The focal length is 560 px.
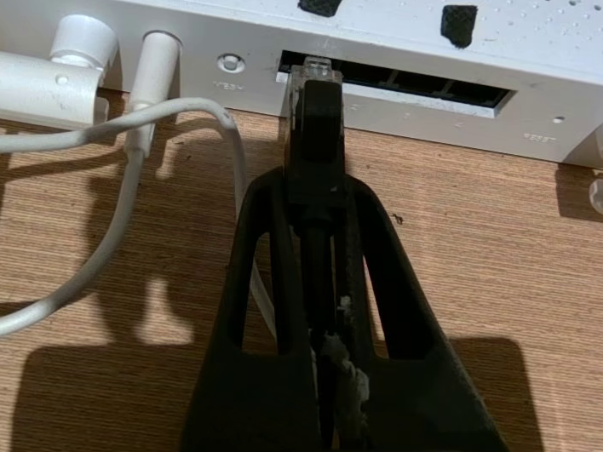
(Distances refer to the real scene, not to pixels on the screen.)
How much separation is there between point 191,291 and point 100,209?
1.11 inches

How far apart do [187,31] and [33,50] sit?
39 millimetres

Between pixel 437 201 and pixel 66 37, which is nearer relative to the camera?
pixel 66 37

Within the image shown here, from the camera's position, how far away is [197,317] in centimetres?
11.7

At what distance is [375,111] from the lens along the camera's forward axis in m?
0.135

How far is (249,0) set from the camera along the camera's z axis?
11.2 centimetres

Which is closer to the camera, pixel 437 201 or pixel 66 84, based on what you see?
pixel 66 84

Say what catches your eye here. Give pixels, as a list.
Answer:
- black ethernet cable (315,128)

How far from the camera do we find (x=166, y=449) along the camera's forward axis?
10.6 centimetres

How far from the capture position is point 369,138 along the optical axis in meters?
0.144

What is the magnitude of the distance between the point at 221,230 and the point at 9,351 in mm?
50

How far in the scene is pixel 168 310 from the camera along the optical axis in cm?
11.6

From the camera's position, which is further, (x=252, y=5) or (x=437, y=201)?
(x=437, y=201)

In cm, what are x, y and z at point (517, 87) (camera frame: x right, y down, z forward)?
(4.7, -3.1, 12.4)

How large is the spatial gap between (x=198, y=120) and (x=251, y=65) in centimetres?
2.1

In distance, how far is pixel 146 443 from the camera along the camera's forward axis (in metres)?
0.105

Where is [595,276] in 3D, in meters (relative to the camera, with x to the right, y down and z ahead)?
(0.071, 0.012, 0.139)

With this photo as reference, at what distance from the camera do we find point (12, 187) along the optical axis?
12.1 centimetres
